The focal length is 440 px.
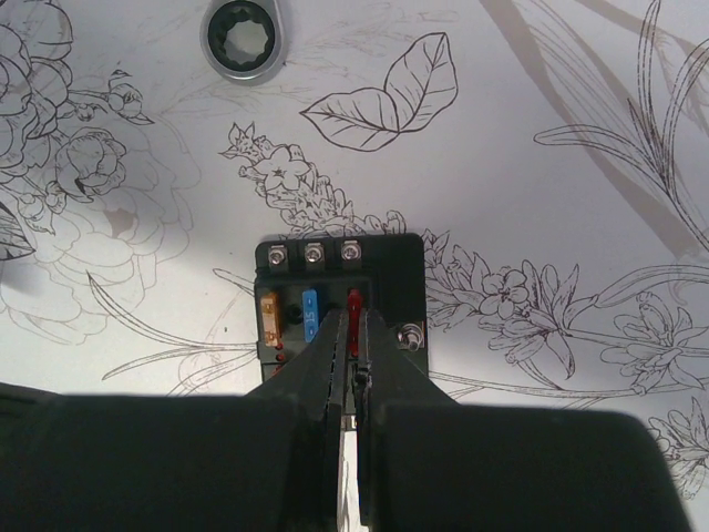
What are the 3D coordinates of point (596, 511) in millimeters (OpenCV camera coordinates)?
(16, 16, 29)

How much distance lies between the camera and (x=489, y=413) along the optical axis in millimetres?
33

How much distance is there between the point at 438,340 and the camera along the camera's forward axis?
191 mm

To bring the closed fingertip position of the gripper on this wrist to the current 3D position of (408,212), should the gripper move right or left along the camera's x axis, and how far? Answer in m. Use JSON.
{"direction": "right", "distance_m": 0.027}

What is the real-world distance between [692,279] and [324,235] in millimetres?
161

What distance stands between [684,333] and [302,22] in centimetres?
21.0

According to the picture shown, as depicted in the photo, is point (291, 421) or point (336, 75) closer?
point (291, 421)

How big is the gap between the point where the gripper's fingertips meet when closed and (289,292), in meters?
0.039

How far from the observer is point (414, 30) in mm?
175

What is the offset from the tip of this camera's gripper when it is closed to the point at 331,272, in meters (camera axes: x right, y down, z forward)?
(-0.005, -0.017, 0.031)

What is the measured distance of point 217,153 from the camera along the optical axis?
18.2cm

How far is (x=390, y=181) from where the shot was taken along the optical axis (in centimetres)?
18.3

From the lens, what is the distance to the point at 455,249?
0.186 m

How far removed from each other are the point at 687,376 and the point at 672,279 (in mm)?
45

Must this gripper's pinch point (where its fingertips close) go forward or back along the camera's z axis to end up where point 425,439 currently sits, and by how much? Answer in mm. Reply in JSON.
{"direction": "back", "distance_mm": 109}

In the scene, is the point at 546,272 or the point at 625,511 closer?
the point at 625,511

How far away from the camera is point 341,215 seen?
0.606 ft

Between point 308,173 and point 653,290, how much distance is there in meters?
0.157

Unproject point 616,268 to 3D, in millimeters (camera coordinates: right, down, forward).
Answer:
(112, 0, 186)

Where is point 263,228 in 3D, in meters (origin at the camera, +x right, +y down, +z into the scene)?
(-0.040, -0.017, 0.186)

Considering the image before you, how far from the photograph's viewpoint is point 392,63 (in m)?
0.176

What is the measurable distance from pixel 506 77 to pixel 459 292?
9.1cm

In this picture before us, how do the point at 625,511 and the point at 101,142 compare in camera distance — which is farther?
the point at 101,142

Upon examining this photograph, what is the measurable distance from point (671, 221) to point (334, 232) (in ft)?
0.473

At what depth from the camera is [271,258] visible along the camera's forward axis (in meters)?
0.181
